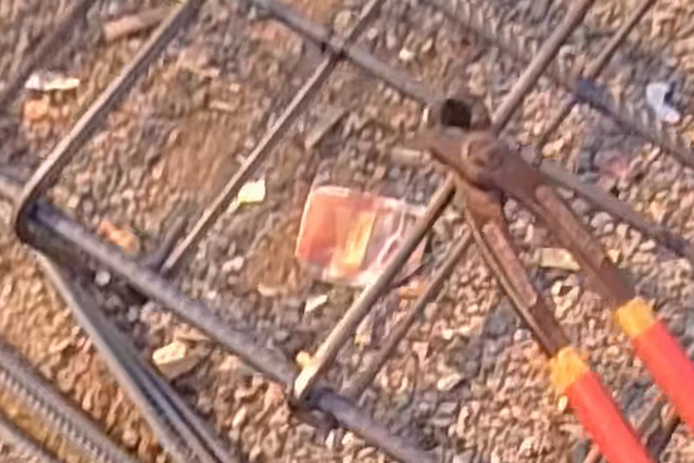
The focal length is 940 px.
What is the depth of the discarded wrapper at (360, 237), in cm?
69.7
